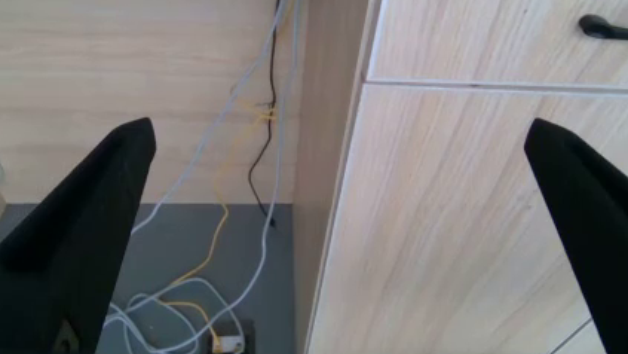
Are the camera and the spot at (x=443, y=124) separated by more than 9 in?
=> yes
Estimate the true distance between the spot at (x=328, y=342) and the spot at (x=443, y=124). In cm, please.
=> 50 cm
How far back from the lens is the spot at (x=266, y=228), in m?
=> 1.27 m
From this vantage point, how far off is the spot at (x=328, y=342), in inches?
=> 32 in
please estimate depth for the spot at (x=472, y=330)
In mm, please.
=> 782 mm
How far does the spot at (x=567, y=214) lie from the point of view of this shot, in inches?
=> 4 in
